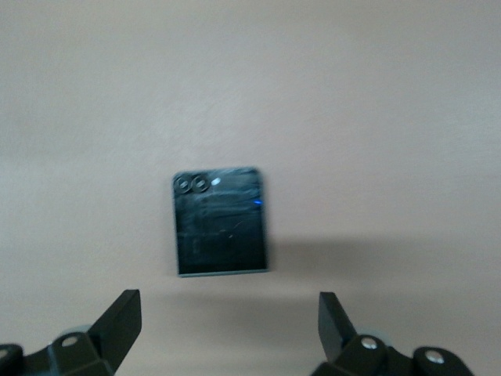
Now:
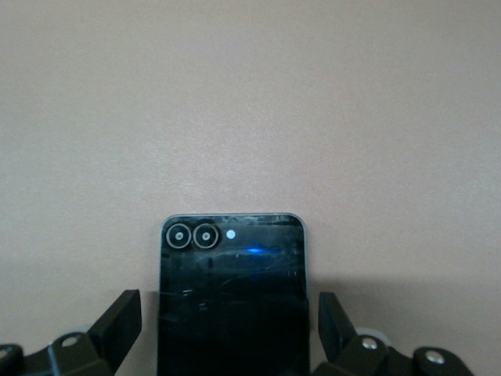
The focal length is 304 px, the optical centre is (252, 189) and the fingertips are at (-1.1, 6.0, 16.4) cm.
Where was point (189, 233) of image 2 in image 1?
[189, 182]
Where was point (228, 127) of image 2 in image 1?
[212, 105]
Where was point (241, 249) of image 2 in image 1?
[223, 189]
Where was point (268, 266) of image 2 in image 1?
[241, 200]
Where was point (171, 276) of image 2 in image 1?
[181, 211]
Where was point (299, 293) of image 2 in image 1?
[259, 226]
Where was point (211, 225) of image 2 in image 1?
[203, 176]
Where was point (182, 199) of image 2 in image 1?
[183, 161]
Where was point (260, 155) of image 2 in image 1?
[233, 127]
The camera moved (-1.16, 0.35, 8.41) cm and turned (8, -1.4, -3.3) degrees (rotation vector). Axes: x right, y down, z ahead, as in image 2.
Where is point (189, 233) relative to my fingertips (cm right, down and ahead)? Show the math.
In image 1: (189, 182)
Lens distortion: small, but the parallax is too slight for a reliable depth
Depth ≈ 15.5 cm
Right of the camera = (x − centre x) × depth / focal length = (189 − 252) × 15.5 / 304 = -3.2 cm
Down from the camera = (y − centre y) × depth / focal length = (233 − 189) × 15.5 / 304 = 2.2 cm
From the fingertips = (right, down, depth) − fingertips = (-3.2, 2.2, 15.5) − (-1.1, 6.0, 16.4) = (-2.1, -3.8, -0.9) cm
Would the fingertips close on that exact spot? no
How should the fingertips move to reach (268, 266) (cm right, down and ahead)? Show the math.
In image 1: (241, 200)
Lens distortion: small
With the camera's turn undone = (241, 200) rotated by (-8, 1.4, 3.3) degrees = (246, 243)
Parallax in y = 243 − 266 = -23 px
Pixels from centre = 243 − 189 = 54 px
Depth = (focal length × move down − pixels from centre × move ahead) / parallax = (304 × 0.35 − 54 × 8.41) / (-23) = (106.4 − 454.14) / (-23) = -347.74 / (-23) = 15.1 cm
Right of the camera = (x − centre x) × depth / focal length = (268 − 252) × 15.1 / 304 = 0.8 cm
Down from the camera = (y − centre y) × depth / focal length = (266 − 189) × 15.1 / 304 = 3.8 cm
From the fingertips = (right, down, depth) − fingertips = (0.8, 3.8, 15.1) − (-1.1, 6.0, 16.4) = (1.9, -2.2, -1.3) cm
Would the fingertips close on that exact spot? no
